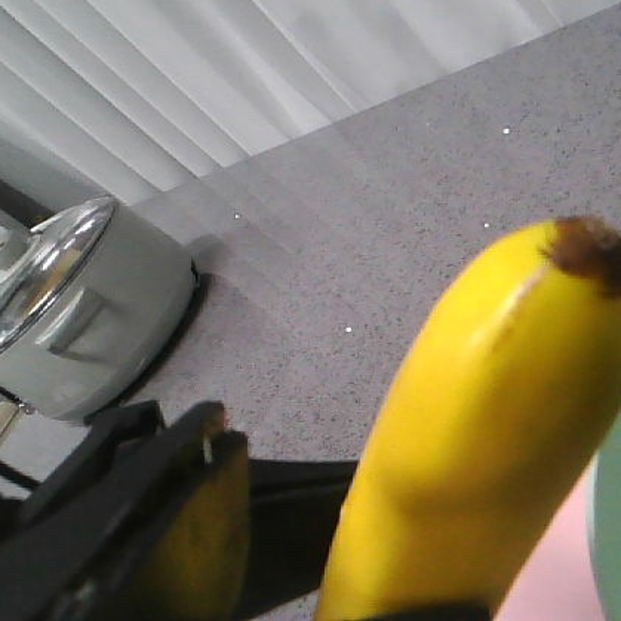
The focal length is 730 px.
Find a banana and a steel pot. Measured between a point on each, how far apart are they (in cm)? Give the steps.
Banana: pixel (500, 409), depth ≈ 10.6 cm
Steel pot: pixel (88, 291), depth ≈ 77.2 cm
Gap in the image plane ≈ 36.2 cm
Depth gap = 77.2 − 10.6 = 66.6 cm
Distance = √(gap in the image plane² + depth gap²) = √(36.2² + 66.6²) = 75.8 cm
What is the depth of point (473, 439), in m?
0.108
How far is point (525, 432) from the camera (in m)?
0.107
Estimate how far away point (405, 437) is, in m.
0.116
